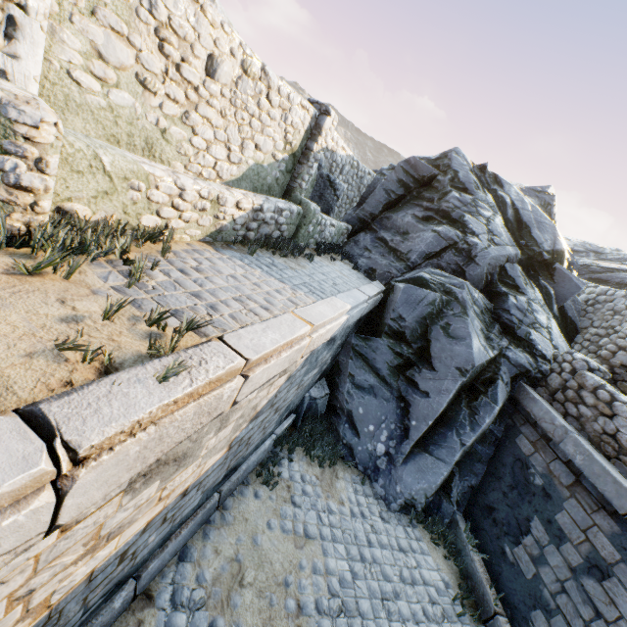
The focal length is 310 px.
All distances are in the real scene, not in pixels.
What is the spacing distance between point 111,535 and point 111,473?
1135 mm

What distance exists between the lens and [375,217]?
11125 millimetres

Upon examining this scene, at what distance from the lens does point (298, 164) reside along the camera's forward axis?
7676mm

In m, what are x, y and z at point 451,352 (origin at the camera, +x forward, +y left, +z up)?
(7.12, -3.12, -0.88)

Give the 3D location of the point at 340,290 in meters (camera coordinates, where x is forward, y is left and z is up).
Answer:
(6.66, -0.57, 0.49)

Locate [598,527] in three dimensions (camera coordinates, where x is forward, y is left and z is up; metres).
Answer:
(5.01, -4.55, -3.42)

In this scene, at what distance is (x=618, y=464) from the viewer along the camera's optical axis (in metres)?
5.30

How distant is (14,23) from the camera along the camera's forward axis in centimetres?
266

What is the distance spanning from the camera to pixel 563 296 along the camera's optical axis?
8758mm

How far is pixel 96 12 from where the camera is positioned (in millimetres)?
3191

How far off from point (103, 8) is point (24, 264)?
113 inches

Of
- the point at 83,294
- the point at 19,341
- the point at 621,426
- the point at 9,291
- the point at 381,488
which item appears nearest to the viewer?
the point at 19,341

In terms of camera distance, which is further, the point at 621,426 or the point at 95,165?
the point at 621,426

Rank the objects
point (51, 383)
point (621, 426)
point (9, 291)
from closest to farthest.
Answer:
point (51, 383) → point (9, 291) → point (621, 426)

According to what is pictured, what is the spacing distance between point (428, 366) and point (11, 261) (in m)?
7.24

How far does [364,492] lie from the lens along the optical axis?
263 inches

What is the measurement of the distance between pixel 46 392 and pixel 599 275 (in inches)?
751

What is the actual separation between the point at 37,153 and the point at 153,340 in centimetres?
179

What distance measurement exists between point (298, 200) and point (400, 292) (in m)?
3.28

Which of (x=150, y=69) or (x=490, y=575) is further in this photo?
(x=490, y=575)

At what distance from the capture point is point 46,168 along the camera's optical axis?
2.66m

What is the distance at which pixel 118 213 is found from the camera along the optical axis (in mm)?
3654
